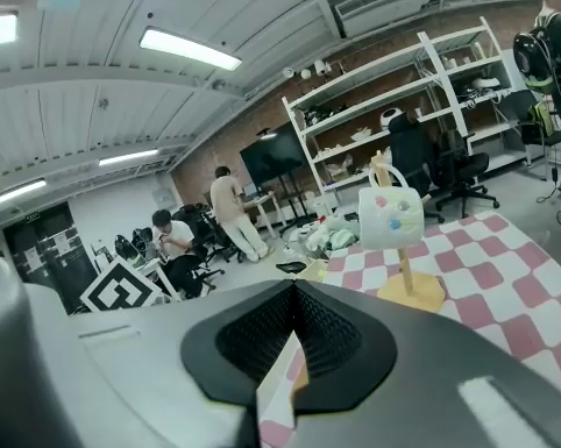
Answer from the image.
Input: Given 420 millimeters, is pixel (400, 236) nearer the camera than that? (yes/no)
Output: yes
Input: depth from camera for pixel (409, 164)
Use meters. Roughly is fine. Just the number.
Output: 1.38
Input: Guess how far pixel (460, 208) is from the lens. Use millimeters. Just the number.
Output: 1265
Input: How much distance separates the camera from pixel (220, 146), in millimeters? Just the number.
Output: 3649
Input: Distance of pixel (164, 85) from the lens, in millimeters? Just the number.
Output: 1598
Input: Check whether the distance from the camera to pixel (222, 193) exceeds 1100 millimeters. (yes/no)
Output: yes
